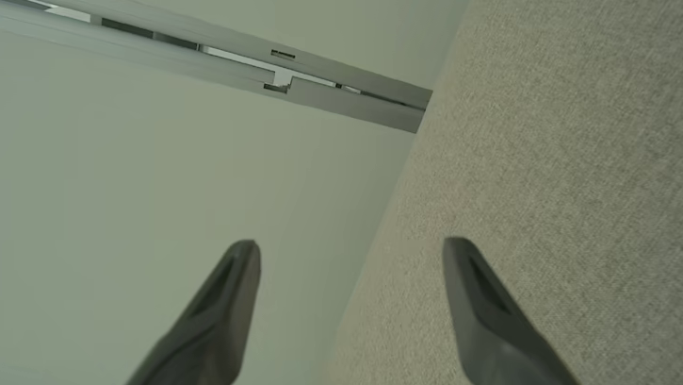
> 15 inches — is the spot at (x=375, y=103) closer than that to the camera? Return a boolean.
False
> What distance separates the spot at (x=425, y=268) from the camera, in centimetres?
31.3 centimetres.
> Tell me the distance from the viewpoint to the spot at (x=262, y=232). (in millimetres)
755 millimetres.
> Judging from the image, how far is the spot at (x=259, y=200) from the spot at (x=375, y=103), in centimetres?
23.2 centimetres.
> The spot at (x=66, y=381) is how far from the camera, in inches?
32.0 inches.
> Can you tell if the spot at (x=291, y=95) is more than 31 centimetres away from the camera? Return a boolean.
True
